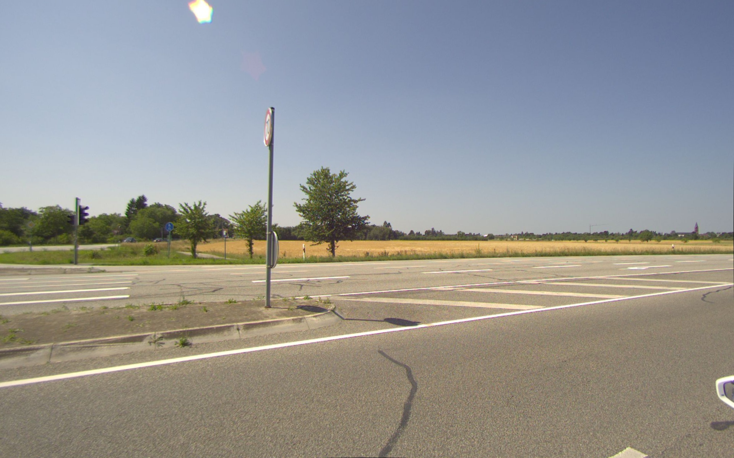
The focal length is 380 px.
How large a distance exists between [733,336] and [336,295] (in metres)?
6.50

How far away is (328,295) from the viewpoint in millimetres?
7906

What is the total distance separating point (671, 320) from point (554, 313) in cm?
185

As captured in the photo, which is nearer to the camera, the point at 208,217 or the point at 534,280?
the point at 534,280

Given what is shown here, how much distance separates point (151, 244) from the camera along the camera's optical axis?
47764 millimetres

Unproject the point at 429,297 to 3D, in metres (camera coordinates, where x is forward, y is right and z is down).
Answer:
(7.97, 1.27, 1.33)

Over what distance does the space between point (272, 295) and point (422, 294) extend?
3.26m

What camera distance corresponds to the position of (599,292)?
910 centimetres

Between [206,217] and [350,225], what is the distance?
15949mm

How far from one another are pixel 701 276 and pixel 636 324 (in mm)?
9552

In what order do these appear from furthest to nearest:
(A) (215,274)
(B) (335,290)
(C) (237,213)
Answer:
(C) (237,213) > (A) (215,274) > (B) (335,290)

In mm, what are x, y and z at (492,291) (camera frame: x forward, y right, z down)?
(8836, 2880, 1347)

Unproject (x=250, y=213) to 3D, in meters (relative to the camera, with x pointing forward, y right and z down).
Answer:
(32.92, -10.43, -1.50)

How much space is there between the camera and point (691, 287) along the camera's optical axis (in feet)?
33.6

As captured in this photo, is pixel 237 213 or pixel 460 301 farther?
pixel 237 213

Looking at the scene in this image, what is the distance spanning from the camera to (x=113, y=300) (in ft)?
23.9

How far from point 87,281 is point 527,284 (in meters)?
11.5

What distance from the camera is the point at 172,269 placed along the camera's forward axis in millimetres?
14318

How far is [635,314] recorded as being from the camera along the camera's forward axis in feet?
22.5

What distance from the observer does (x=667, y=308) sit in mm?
7506

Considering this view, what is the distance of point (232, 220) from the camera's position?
3268 centimetres

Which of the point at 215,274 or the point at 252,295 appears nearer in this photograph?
the point at 252,295

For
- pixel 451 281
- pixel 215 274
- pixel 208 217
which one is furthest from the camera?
pixel 208 217
